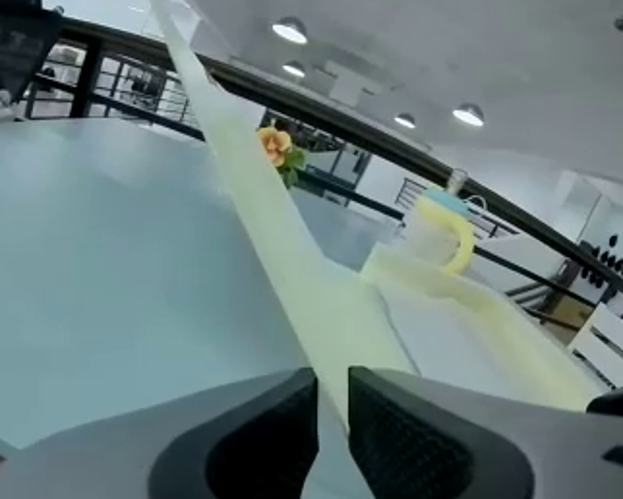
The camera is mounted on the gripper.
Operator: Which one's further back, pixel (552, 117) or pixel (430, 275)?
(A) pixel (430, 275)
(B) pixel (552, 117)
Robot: B
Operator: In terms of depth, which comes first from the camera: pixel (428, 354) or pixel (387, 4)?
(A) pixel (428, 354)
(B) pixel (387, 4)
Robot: A
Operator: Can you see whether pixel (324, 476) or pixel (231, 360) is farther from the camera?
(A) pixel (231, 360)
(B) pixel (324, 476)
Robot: A
